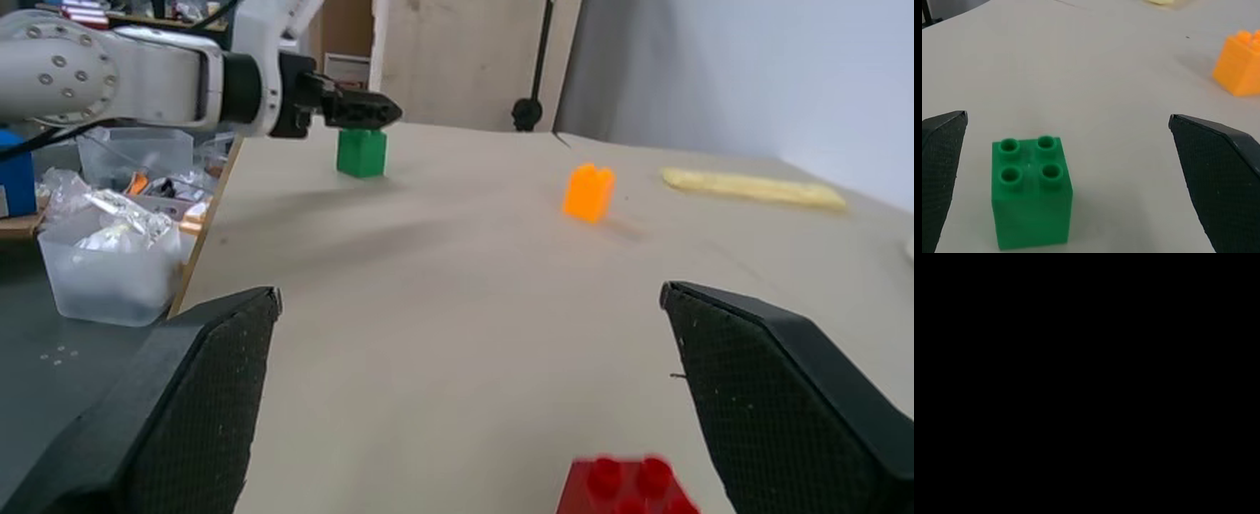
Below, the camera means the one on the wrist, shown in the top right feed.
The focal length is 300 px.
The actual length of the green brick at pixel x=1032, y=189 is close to 0.047 m.
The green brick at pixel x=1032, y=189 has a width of 0.031 m.
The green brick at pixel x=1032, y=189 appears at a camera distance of 0.116 m.
